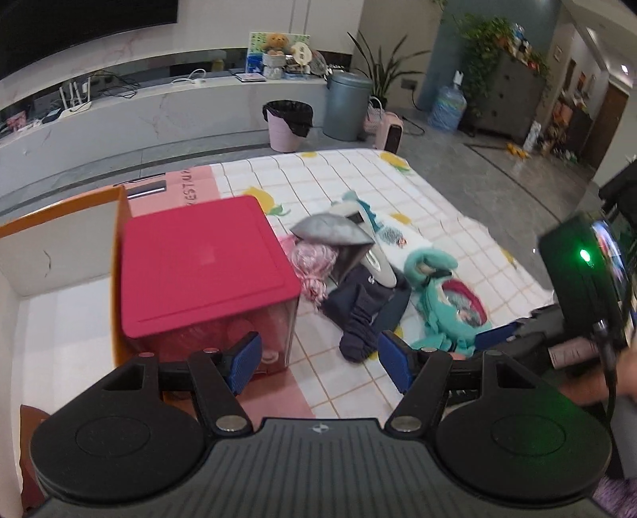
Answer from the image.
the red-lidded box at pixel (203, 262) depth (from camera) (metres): 0.2
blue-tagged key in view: No
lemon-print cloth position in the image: (418, 207)
